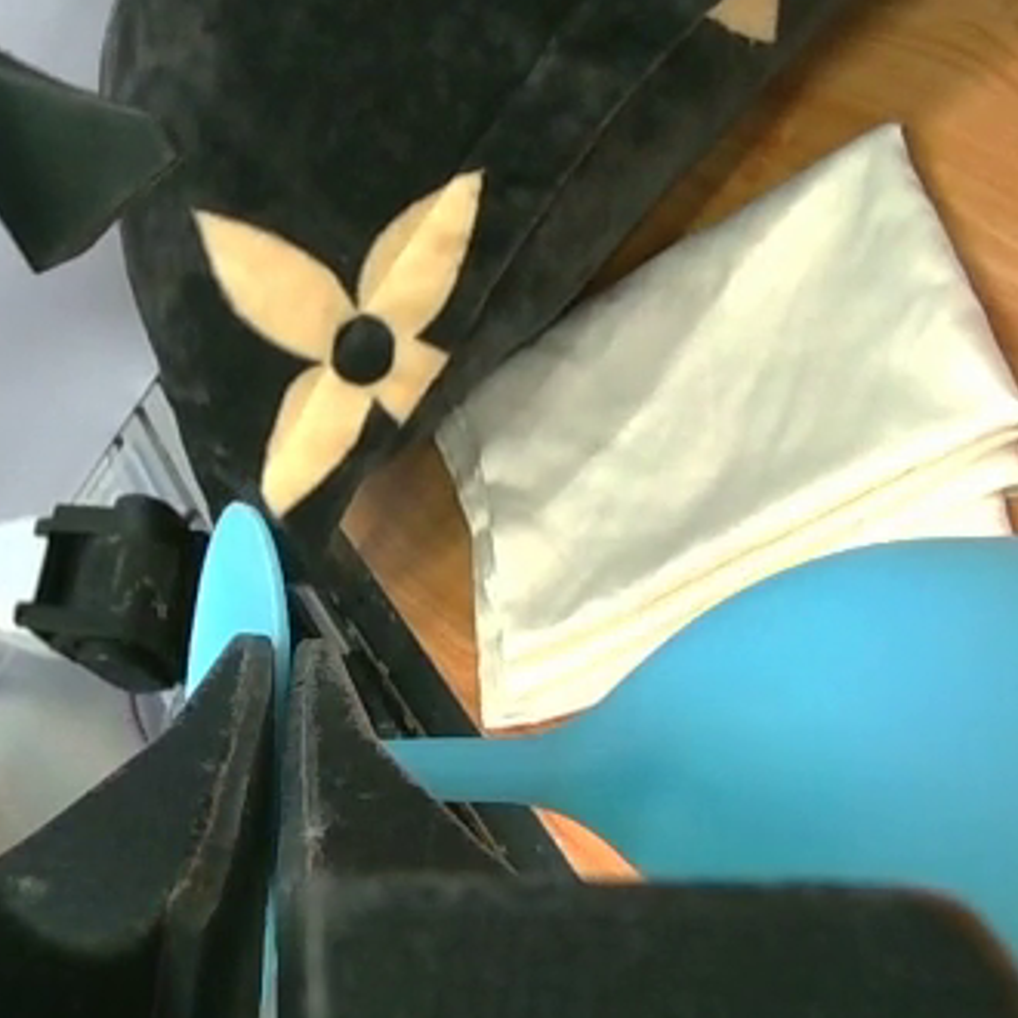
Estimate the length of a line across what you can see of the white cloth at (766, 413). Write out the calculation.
Real size ≈ 23.1 cm
Endpoints: (475, 552), (982, 312)
Apparent size = √((982 − 475)² + (552 − 312)²) = 561 px
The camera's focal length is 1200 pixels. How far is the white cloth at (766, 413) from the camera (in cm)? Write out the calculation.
Distance = focal length × real size ÷ apparent size = 1200 × 23.1 ÷ 561 = 49.4 cm
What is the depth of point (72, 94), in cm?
32.3
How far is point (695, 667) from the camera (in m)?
0.18
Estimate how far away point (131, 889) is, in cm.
7.4
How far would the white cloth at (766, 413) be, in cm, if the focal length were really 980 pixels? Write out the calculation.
Distance = focal length × real size ÷ apparent size = 980 × 23.1 ÷ 561 = 40.4 cm
